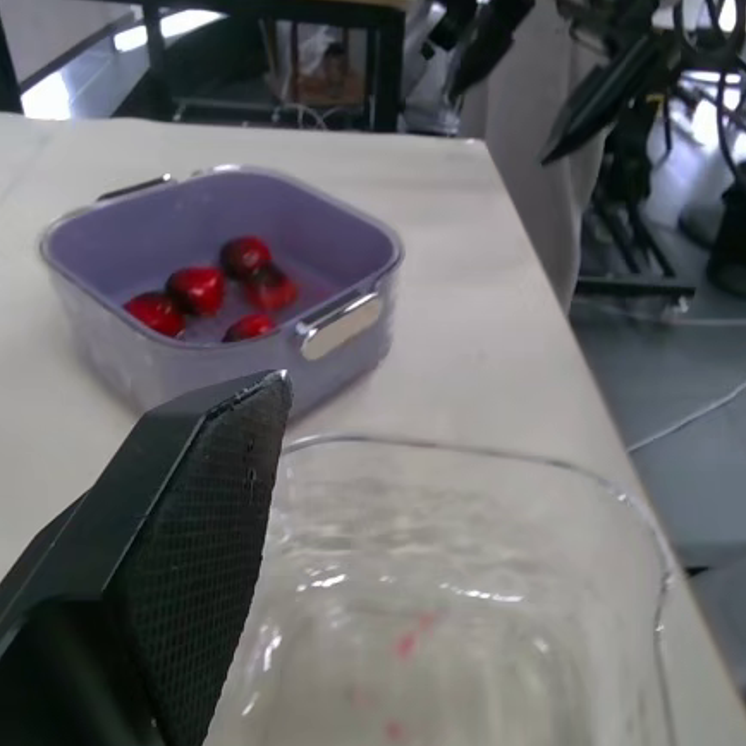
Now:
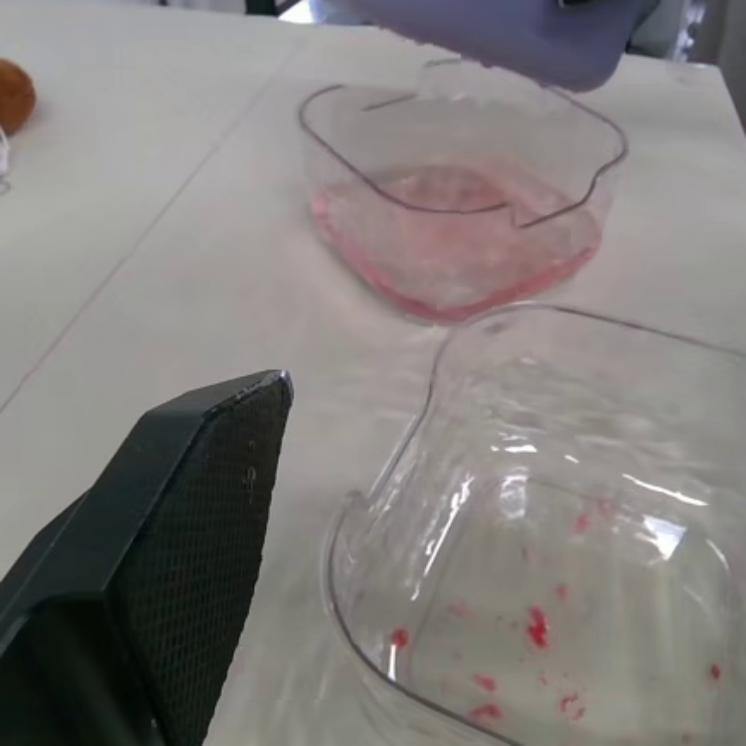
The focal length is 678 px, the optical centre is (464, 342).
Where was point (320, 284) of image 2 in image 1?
[92, 426]
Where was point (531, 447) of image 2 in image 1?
[342, 576]
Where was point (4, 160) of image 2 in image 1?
out of view
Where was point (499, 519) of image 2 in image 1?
[318, 663]
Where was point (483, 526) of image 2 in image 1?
[302, 675]
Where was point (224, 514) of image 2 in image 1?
on the gripper
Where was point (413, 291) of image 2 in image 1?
hidden
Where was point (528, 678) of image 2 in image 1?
out of view
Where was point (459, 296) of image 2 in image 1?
hidden
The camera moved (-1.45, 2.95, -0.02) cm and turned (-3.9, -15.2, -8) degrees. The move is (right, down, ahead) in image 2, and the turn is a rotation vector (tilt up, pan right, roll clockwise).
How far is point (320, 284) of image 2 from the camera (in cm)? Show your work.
In image 1: (92, 426)
Lens distortion: small
With the camera's turn undone = (92, 426) rotated by (3.9, 15.2, 8) degrees = (297, 338)
Disparity in y = 338 - 284 = 54 px
Pixels from centre = 338 - 342 = -4 px
Depth = (focal length * move down - pixels from centre * move ahead) / disparity = (678 * 2.95 - (-4) * (-0.02)) / 54 = (2000.1 - 0.08) / 54 = 2000.02 / 54 = 37.0 cm
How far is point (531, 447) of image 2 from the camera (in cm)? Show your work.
In image 1: (342, 576)
Lens distortion: small
With the camera's turn undone = (342, 576) rotated by (3.9, 15.2, 8) degrees = (496, 516)
Disparity in y = 516 - 447 = 69 px
Pixels from centre = 516 - 342 = 174 px
Depth = (focal length * move down - pixels from centre * move ahead) / disparity = (678 * 2.95 - 174 * (-0.02)) / 69 = (2000.1 - (-3.48)) / 69 = 2003.58 / 69 = 29.0 cm
